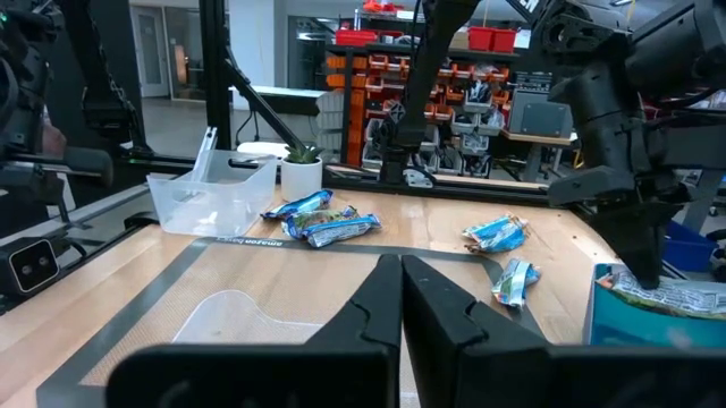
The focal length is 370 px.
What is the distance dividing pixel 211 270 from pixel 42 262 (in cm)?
16.7

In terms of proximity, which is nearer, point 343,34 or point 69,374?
point 69,374

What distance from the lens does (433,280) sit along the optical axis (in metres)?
0.084

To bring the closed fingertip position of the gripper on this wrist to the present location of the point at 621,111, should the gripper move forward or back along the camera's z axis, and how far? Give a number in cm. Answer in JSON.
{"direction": "forward", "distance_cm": 19.9}

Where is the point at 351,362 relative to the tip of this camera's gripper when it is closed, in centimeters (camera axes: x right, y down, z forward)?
(-1.2, -0.4, -7.5)

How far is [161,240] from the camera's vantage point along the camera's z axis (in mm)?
508

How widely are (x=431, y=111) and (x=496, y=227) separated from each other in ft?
5.980

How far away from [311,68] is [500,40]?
2656 mm

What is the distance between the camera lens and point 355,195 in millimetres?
743

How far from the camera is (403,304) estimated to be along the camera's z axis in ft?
0.279

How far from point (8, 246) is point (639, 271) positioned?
601 mm

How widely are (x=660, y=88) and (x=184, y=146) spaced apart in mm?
3280

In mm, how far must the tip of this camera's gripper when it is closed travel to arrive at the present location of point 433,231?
511

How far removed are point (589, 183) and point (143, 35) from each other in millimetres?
4941

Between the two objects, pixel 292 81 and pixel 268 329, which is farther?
pixel 292 81

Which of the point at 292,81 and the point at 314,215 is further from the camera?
the point at 292,81

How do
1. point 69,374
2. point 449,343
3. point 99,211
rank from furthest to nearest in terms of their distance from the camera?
point 99,211 > point 69,374 > point 449,343

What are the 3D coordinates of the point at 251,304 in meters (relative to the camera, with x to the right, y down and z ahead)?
(-0.124, 0.107, 0.395)

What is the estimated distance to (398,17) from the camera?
10.759 feet

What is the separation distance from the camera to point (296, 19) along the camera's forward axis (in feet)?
13.442

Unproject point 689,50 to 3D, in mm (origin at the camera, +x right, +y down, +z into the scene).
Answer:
(237, -114, 267)

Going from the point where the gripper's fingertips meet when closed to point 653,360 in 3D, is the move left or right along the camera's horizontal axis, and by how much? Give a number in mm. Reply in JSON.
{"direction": "right", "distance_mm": 16}

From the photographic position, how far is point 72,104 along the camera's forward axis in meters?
2.226

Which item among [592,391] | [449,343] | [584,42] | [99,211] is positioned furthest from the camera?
[99,211]

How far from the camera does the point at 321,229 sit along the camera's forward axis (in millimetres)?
532

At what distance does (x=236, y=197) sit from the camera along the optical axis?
0.518 metres

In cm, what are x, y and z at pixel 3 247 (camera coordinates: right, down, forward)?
(-36.1, 4.2, 36.3)
